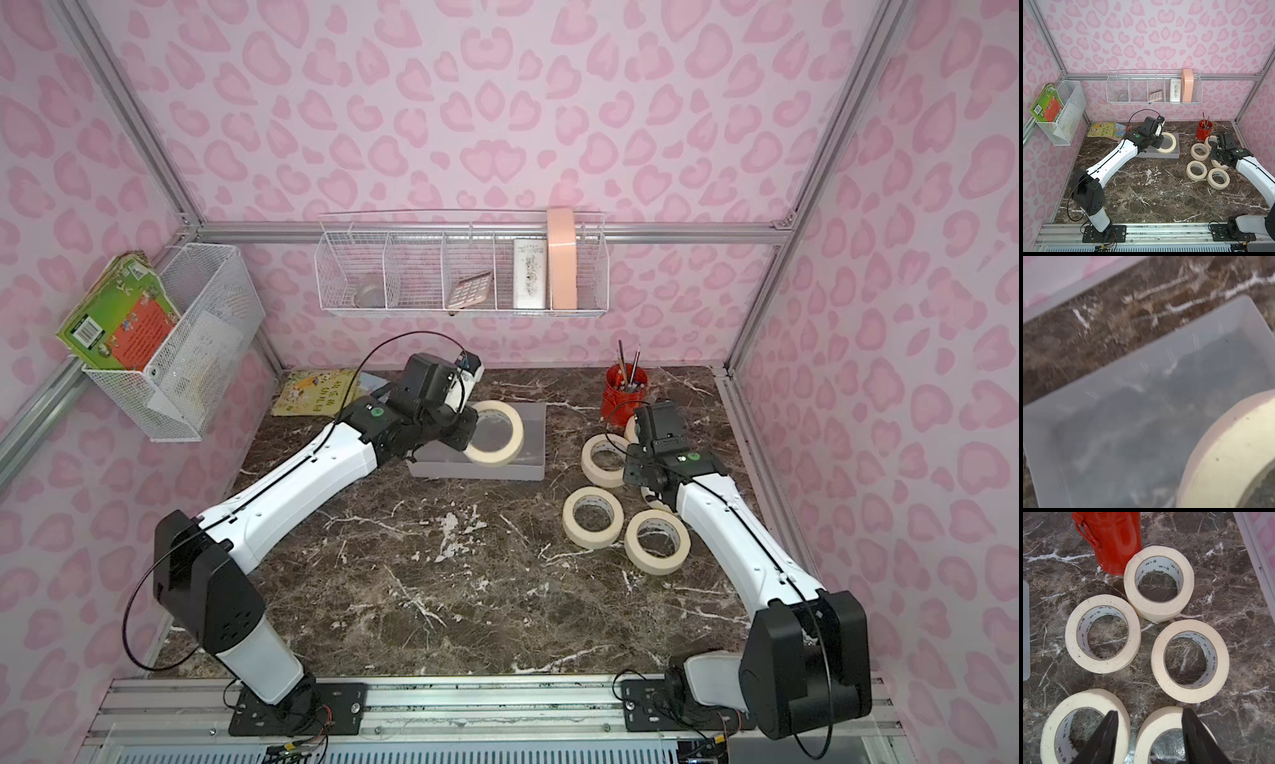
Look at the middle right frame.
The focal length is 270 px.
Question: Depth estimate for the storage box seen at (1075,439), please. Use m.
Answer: 0.357 m from the camera.

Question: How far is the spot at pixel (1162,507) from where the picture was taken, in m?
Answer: The camera is 0.304 m from the spot at pixel (1162,507).

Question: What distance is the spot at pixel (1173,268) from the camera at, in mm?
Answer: 407 mm from the camera.

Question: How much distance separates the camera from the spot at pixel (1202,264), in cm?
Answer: The camera is 39.9 cm from the spot at pixel (1202,264).

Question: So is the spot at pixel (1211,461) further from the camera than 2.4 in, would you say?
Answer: Yes.

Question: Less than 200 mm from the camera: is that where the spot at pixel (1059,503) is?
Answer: No.

